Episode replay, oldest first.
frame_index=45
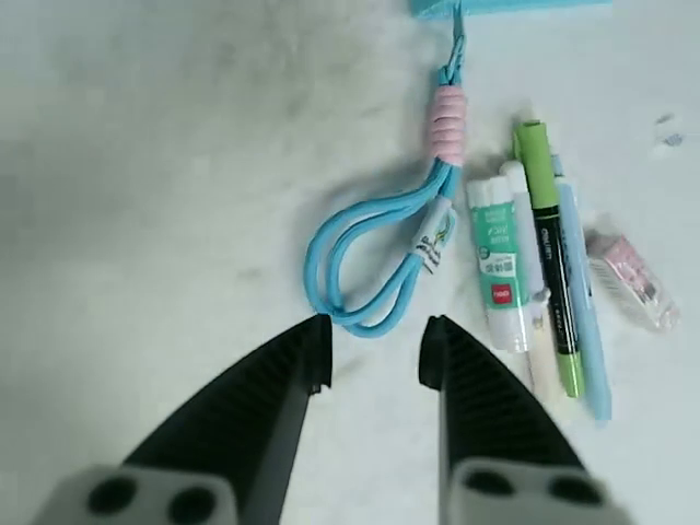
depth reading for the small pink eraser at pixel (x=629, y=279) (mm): 259
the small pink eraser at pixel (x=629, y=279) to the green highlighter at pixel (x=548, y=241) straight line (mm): 57
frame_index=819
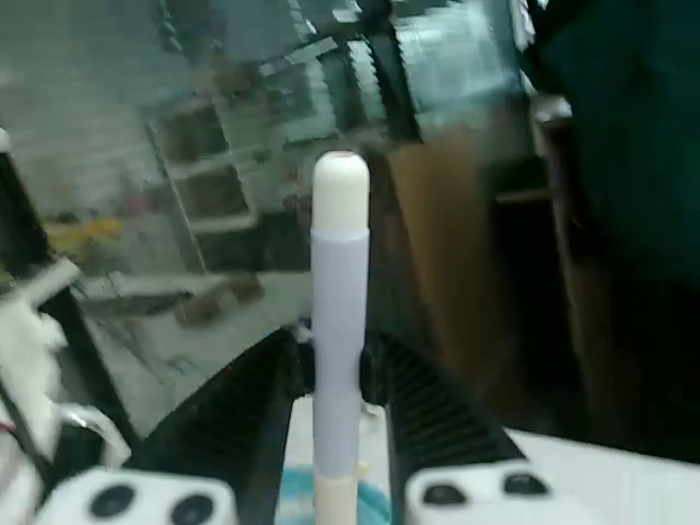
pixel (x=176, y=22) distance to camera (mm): 800
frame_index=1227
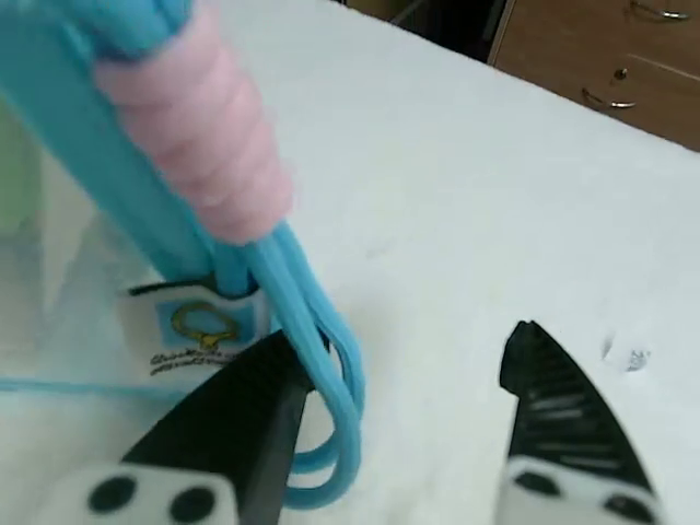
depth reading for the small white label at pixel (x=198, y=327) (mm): 125
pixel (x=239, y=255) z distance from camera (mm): 105
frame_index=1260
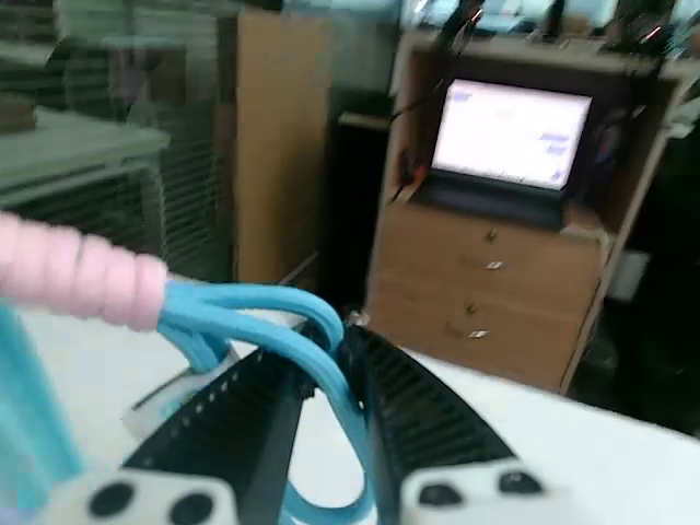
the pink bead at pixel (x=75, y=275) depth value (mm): 95
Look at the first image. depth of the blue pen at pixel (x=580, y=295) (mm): 247
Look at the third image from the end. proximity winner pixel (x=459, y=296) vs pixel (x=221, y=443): pixel (x=221, y=443)
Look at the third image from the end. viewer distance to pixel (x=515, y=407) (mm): 1369
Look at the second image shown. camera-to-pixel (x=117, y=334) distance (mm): 708
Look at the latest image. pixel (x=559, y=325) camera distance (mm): 979
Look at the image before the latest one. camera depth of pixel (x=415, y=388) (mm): 192
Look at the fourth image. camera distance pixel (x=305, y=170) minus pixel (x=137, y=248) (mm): 381
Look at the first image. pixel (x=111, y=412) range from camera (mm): 198
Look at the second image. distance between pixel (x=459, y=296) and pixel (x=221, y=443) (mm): 1151
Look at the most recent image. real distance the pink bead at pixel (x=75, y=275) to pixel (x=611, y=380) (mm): 1621
